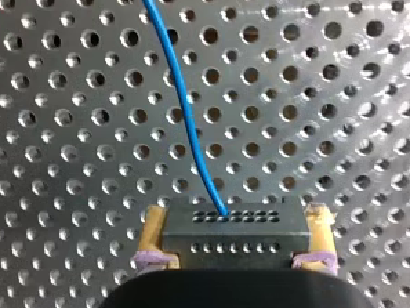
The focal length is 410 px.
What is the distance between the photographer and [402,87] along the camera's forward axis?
19.6 centimetres

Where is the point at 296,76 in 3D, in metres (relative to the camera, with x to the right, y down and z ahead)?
(0.045, -0.038, 0.204)

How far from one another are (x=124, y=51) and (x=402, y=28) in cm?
13.2

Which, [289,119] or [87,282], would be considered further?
[87,282]

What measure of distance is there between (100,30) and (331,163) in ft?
0.437

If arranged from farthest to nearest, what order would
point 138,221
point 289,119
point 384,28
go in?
1. point 138,221
2. point 289,119
3. point 384,28

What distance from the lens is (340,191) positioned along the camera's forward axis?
0.215 meters

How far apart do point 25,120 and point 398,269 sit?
219 millimetres

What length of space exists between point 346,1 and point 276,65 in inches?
1.66

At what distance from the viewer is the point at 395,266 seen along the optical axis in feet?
0.730

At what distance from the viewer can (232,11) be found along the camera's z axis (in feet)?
0.659

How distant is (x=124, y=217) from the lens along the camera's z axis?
23.1cm

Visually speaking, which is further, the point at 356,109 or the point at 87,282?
the point at 87,282

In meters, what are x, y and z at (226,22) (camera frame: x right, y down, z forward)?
(0.011, -0.062, 0.199)

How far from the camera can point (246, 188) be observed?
22.1cm

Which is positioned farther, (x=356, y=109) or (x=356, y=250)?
(x=356, y=250)

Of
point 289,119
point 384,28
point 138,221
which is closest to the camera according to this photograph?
point 384,28

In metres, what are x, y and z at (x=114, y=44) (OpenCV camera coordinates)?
(-0.044, -0.053, 0.209)

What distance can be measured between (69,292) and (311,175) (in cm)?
15.6

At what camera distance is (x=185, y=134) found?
218 millimetres

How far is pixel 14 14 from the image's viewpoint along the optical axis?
209 mm

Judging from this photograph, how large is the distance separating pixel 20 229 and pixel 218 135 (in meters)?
0.129

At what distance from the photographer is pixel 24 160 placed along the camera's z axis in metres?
0.235
